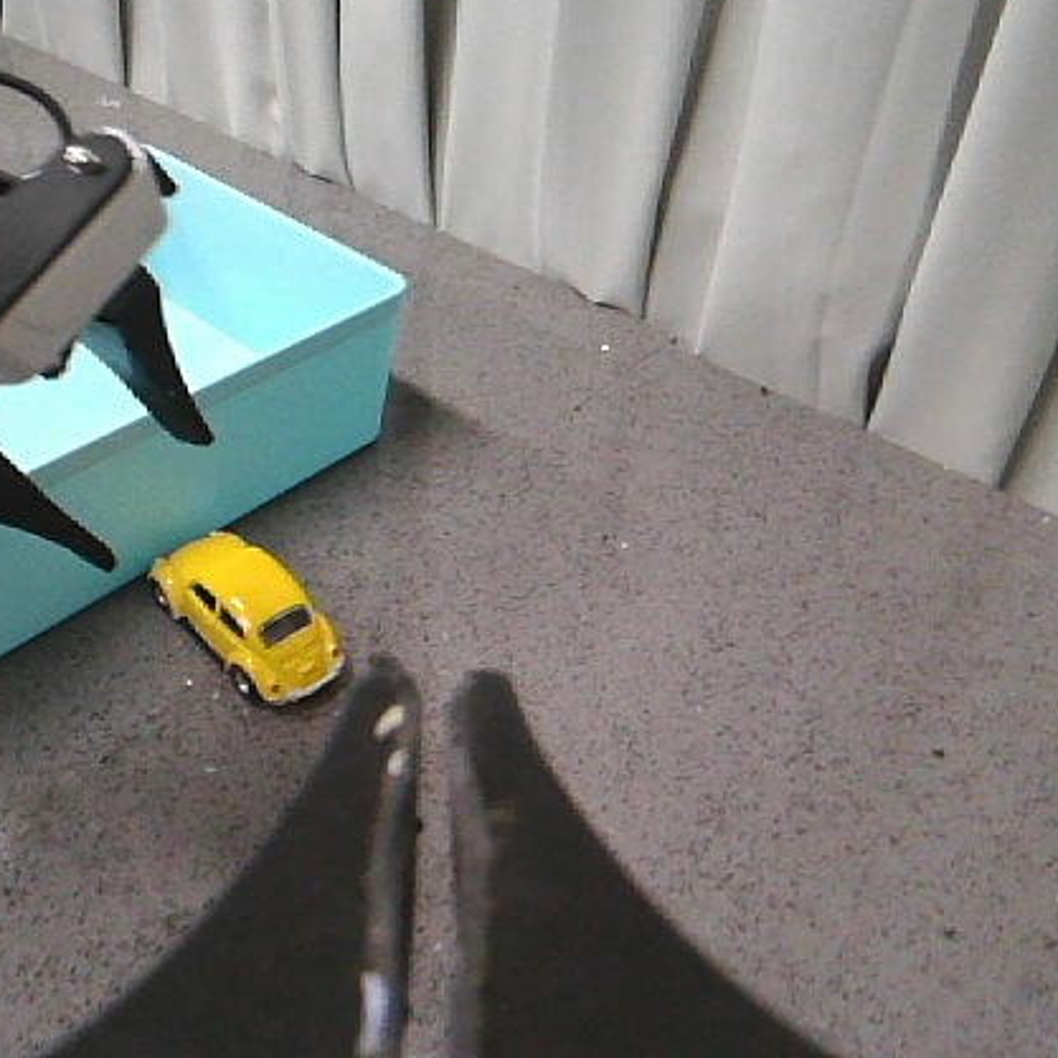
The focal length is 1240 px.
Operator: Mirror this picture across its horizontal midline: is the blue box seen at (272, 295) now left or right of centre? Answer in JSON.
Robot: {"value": "left"}
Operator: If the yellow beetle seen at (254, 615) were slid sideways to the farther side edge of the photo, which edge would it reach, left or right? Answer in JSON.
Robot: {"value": "right"}
